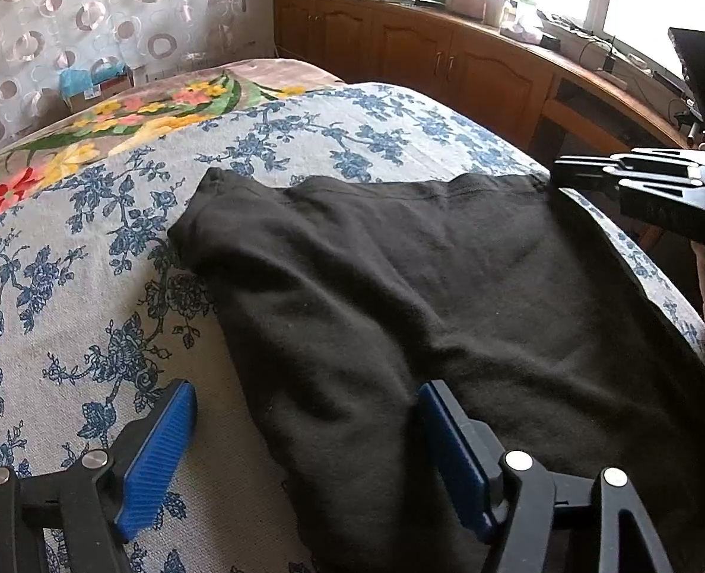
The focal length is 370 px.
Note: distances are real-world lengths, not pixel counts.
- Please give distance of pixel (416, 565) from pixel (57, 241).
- 21 centimetres
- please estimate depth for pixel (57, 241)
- 15 centimetres
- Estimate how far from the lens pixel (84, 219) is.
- 16 centimetres
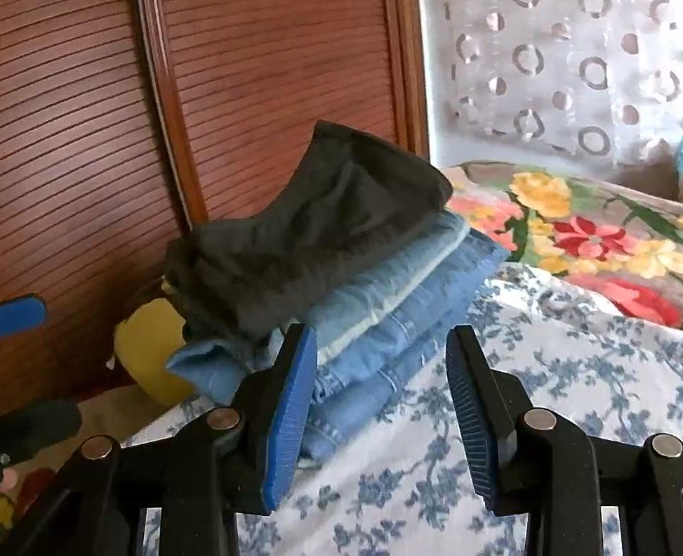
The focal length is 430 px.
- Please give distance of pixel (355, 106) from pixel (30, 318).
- 92 centimetres
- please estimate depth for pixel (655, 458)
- 6 centimetres
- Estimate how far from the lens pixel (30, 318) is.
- 20 centimetres
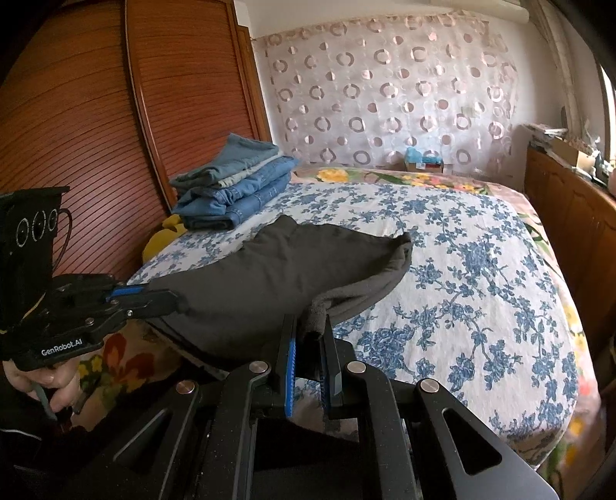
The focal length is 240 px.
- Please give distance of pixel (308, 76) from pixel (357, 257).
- 202 centimetres
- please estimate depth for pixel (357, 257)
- 27 centimetres
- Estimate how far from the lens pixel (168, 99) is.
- 64 centimetres
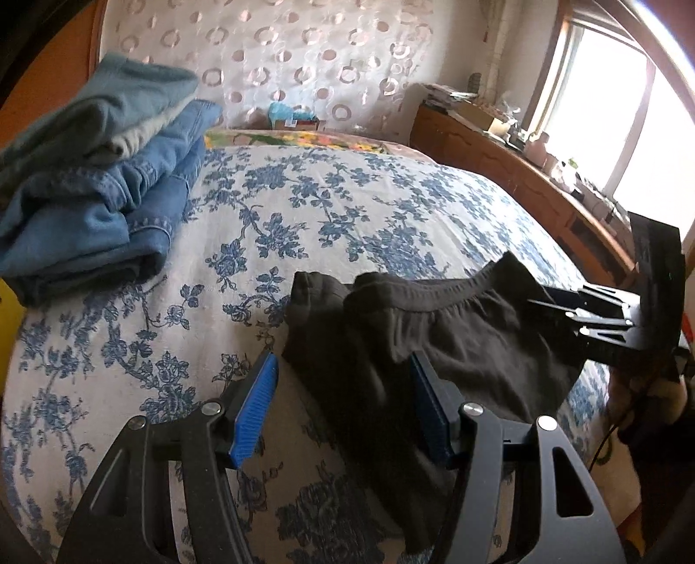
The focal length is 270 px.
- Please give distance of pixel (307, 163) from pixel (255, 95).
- 157 centimetres
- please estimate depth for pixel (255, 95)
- 128 centimetres
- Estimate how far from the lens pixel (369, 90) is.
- 144 centimetres
